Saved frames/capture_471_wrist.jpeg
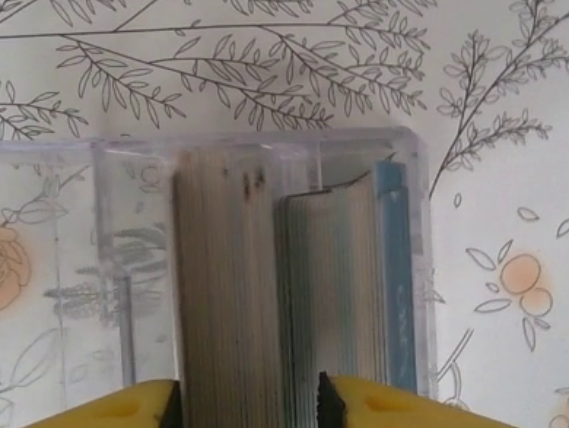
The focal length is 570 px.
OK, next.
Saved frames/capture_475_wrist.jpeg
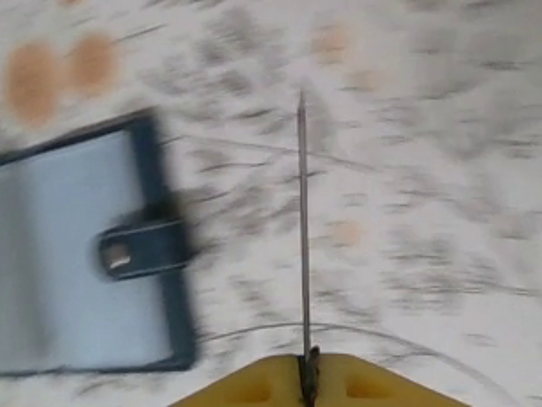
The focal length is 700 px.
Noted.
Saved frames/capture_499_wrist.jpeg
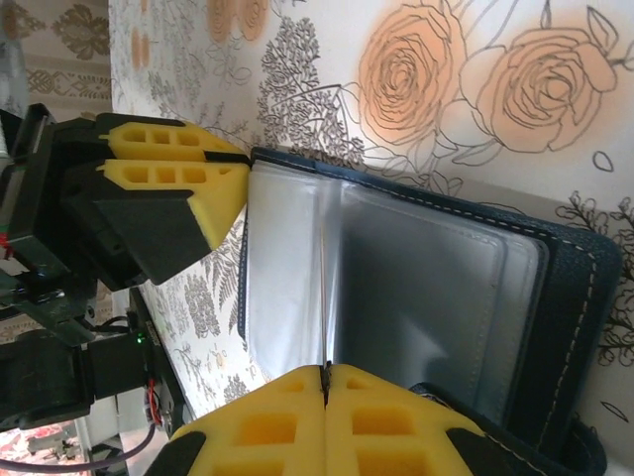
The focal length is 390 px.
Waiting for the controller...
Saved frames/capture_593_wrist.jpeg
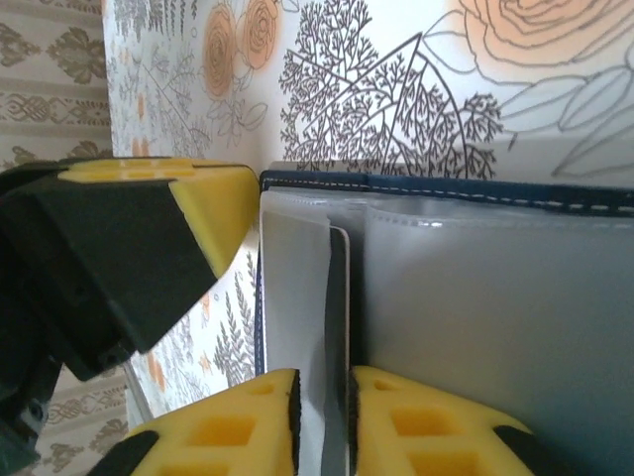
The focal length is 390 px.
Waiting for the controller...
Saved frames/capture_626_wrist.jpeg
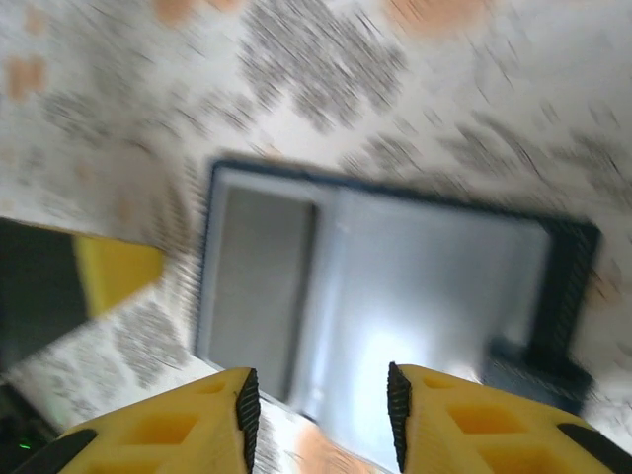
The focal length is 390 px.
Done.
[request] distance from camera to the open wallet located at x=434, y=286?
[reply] 5.0 inches
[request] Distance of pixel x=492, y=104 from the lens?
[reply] 4.8 inches
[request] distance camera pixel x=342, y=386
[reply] 6.2 inches
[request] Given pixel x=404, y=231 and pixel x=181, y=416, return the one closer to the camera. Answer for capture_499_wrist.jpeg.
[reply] pixel x=404, y=231
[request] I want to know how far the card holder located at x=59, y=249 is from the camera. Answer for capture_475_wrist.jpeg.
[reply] 12.7 inches
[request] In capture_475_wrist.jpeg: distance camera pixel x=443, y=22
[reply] 8.6 inches
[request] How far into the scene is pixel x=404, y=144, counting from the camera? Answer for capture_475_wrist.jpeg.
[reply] 9.1 inches
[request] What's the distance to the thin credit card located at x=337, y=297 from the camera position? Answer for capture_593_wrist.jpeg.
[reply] 3.6 inches
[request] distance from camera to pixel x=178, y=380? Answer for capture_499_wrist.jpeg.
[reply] 14.9 inches
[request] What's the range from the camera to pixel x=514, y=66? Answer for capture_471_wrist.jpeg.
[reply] 6.8 inches
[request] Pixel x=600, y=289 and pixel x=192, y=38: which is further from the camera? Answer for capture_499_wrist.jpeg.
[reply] pixel x=192, y=38
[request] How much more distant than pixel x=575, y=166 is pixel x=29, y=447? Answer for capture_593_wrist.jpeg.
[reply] 1.5 inches
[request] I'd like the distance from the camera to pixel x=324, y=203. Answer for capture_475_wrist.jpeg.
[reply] 9.9 inches
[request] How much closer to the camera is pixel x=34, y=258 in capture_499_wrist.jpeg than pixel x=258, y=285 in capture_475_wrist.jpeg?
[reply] 5.3 inches
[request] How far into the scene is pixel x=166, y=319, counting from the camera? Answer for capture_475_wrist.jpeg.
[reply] 11.5 inches
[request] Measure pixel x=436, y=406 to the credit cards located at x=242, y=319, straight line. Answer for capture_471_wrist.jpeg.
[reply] 1.4 inches
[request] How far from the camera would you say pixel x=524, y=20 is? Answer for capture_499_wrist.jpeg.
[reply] 3.3 inches
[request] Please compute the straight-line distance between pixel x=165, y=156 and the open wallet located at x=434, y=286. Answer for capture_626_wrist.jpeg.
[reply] 6.4 inches
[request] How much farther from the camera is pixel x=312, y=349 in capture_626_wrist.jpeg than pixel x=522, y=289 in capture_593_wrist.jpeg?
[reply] 4.0 inches
